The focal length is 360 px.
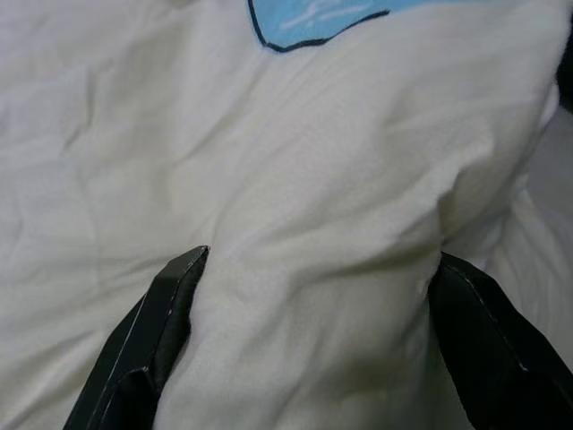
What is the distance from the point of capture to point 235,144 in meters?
0.11

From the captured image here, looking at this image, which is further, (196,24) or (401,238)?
(196,24)

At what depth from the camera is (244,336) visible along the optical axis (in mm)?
67

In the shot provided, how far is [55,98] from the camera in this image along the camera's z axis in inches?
4.88

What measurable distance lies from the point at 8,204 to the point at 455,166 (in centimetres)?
13.1

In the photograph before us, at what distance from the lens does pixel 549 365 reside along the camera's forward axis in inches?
2.58

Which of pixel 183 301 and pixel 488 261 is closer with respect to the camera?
pixel 183 301

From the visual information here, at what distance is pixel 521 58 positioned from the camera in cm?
9.5

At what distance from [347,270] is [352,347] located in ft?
0.05

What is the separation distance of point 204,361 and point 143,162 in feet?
0.25

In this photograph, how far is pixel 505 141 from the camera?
0.09 metres

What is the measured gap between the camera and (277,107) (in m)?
0.10

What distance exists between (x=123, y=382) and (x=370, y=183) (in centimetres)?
6.2

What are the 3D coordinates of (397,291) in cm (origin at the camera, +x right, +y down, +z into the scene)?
(2.5, 1.8, 7.9)

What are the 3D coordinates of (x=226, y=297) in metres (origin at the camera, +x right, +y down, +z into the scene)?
(-0.012, 0.018, 0.074)

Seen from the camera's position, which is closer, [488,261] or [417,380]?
[417,380]

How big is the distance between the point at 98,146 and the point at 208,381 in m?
0.09

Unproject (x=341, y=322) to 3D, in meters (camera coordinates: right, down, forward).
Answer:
(0.011, 0.022, 0.071)

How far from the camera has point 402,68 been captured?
0.09m

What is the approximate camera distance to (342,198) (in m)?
0.08

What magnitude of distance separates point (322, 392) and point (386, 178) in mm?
46
